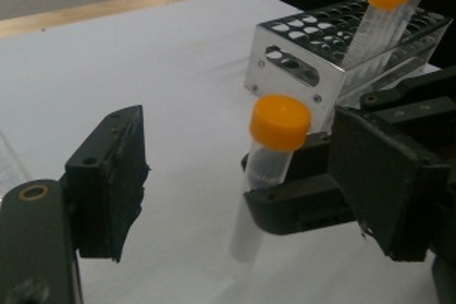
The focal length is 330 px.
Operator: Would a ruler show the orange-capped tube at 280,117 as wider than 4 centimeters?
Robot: No
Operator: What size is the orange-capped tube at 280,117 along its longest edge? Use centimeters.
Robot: 3.6 centimeters
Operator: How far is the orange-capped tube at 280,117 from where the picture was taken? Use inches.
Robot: 4.5 inches
